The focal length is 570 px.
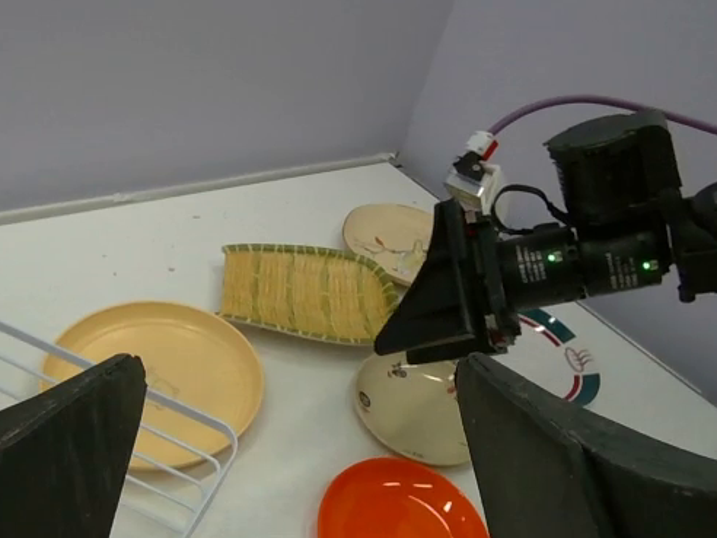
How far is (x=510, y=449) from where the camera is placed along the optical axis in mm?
108

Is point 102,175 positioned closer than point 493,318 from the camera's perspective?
No

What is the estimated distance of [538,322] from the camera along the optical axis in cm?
76.2

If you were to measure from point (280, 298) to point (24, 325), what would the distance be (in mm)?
270

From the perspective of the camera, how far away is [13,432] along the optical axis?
0.279 ft

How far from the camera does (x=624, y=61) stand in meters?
0.804

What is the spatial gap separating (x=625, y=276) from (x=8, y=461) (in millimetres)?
393

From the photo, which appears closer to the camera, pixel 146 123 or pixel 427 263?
pixel 427 263

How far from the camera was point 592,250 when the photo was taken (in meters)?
0.398

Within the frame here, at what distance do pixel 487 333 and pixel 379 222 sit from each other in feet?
1.494

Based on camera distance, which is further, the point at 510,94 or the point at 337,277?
the point at 510,94

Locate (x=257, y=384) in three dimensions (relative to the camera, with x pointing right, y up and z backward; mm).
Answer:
(-98, -112, -544)

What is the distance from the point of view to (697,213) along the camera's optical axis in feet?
1.240

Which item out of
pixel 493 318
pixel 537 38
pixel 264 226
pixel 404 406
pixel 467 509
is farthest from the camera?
pixel 537 38

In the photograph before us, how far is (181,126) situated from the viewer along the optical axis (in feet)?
2.547

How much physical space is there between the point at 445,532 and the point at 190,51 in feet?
2.041

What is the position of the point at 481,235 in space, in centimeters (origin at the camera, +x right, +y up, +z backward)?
(8.7, 2.4, -41.5)

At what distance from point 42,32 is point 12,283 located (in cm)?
26.7

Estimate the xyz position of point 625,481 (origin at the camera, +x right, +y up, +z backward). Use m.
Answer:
(0.032, -0.025, -0.068)

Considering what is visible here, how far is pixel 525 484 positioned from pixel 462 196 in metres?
0.355

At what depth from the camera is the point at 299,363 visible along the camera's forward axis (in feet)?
1.969

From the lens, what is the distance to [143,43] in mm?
671

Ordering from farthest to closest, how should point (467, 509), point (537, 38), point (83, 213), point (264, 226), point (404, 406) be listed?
point (537, 38) > point (264, 226) > point (83, 213) > point (404, 406) > point (467, 509)
